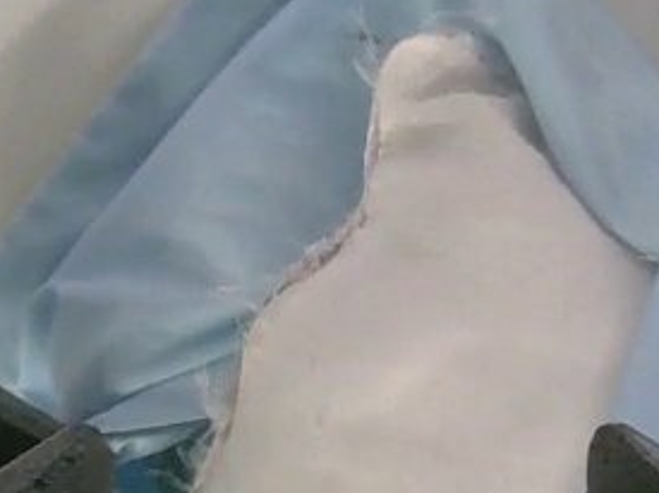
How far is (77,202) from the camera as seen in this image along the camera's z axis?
308 millimetres

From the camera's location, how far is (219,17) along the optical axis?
31.6cm

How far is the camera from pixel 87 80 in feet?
1.01

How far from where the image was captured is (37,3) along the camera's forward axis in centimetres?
30.5

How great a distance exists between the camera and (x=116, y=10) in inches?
12.21

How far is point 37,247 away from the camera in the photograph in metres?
0.31

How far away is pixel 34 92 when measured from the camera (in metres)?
0.31

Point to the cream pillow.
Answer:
[403,465]

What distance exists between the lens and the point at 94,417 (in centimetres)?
29.2
